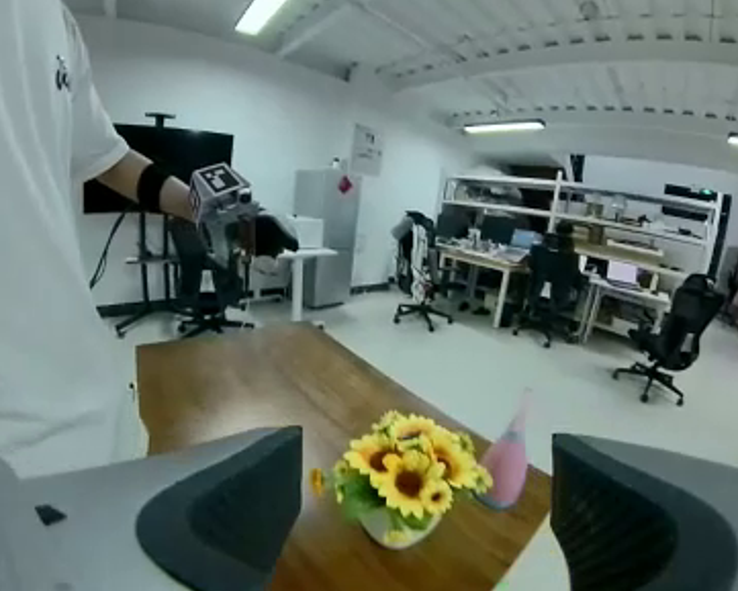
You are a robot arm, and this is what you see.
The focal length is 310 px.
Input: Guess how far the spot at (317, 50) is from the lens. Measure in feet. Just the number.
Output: 9.4
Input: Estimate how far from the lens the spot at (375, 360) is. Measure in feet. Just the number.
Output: 8.0
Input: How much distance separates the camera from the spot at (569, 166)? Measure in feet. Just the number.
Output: 16.4
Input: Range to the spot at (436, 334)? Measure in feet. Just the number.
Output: 9.9
